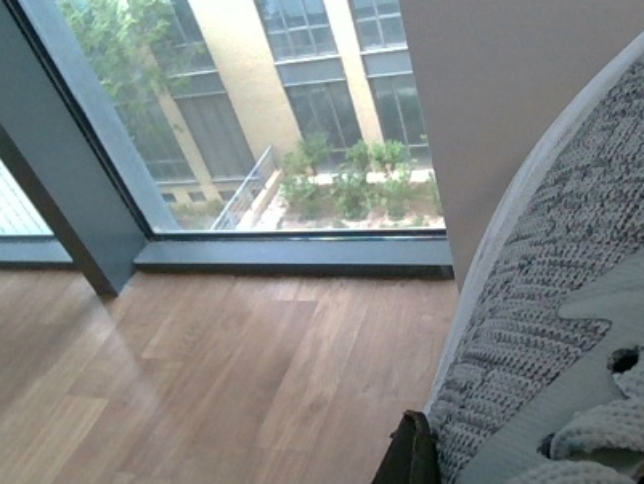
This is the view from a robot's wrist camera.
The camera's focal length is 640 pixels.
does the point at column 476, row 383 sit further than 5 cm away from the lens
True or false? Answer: true
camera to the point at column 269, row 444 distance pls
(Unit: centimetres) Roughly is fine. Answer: 98 cm
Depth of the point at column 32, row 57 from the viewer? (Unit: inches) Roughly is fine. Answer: 51 in
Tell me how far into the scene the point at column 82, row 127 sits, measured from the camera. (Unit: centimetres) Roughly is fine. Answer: 138 cm
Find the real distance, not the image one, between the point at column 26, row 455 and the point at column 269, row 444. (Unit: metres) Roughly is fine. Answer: 0.46 m
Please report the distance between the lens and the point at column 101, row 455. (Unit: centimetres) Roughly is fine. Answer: 107 cm
